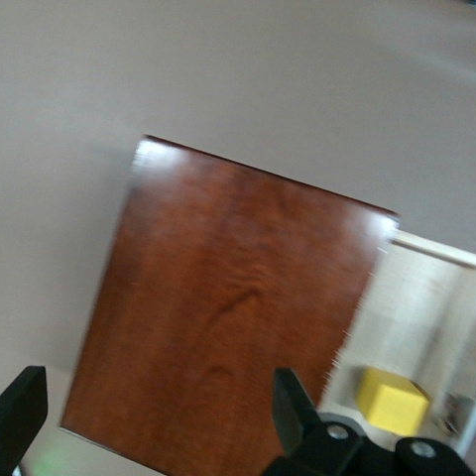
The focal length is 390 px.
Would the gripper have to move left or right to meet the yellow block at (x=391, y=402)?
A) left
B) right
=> B
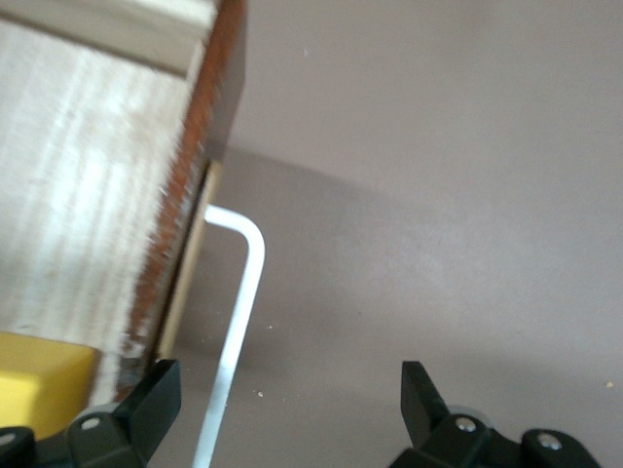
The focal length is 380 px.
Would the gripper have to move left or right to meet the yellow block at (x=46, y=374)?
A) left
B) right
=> A
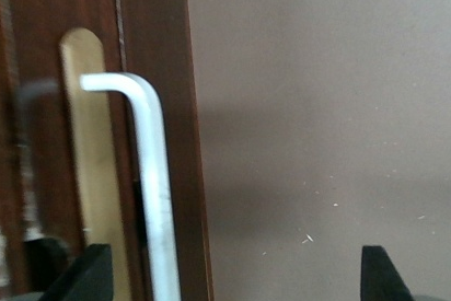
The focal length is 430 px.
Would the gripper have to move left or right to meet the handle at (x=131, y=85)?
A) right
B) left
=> B
